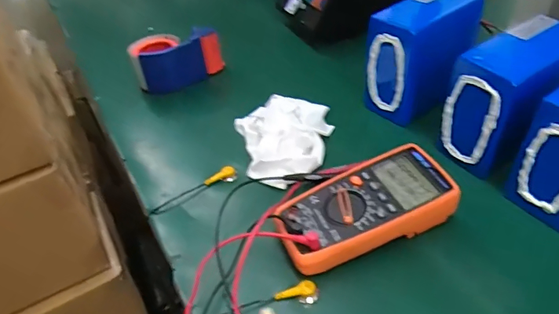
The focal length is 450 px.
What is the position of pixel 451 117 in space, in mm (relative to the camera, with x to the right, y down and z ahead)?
(204, -47, 528)

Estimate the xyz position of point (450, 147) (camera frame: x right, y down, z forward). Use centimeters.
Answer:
(21.0, -1.2, 54.7)

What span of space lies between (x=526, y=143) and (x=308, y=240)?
9.54 inches

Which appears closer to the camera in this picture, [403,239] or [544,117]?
[544,117]

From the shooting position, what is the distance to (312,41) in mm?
786

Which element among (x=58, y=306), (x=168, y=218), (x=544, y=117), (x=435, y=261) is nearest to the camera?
(x=544, y=117)

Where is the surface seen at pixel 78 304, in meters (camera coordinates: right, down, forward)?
(-0.300, 0.221, 0.665)

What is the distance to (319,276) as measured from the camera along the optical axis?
0.46m

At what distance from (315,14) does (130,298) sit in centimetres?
56.5

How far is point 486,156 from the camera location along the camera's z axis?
20.17 inches

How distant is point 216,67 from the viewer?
744 mm

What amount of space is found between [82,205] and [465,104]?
0.50 meters

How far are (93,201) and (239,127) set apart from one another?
0.29 meters

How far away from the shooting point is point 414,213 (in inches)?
17.89

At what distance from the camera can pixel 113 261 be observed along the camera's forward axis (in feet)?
2.23

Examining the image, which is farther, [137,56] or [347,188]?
[137,56]

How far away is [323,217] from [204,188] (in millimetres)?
173

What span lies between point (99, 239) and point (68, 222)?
64mm

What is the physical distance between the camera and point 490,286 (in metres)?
0.45

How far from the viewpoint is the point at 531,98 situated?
46.1 centimetres

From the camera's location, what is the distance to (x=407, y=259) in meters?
0.47

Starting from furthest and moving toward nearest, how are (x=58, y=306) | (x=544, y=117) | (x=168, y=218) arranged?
(x=58, y=306)
(x=168, y=218)
(x=544, y=117)

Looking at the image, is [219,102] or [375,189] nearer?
[375,189]
